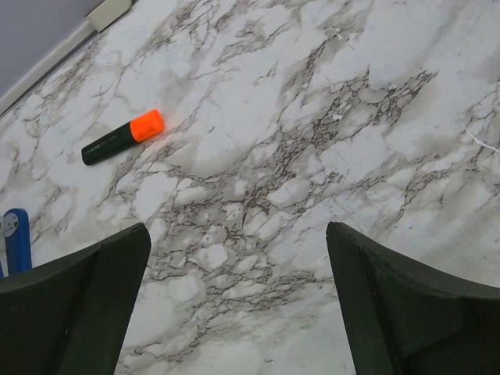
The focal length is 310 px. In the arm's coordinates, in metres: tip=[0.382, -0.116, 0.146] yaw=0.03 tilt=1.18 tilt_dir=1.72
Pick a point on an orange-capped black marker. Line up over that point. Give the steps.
Orange-capped black marker: at (146, 125)
Going straight down, the gripper lands at: (288, 253)
Error right in the image ≈ -0.144 m
Error up in the image ≈ 0.138 m
Image right, in the arm's axes = (cos(yaw), sin(yaw)) = (cos(0.03), sin(0.03)) = (1.000, 0.030)
Image up, in the arm's axes = (-sin(yaw), cos(yaw)) = (-0.030, 1.000)
Move = error right × image right + error up × image up = -0.144 × (1.000, 0.030) + 0.138 × (-0.030, 1.000) = (-0.148, 0.134) m
Target = tip + move = (0.382, -0.116) + (-0.148, 0.134) = (0.234, 0.018) m
Distance to move = √((-0.148)² + 0.134²) = 0.200 m
Lined up already (within 0.02 m)? 0.200 ≥ 0.02, so no
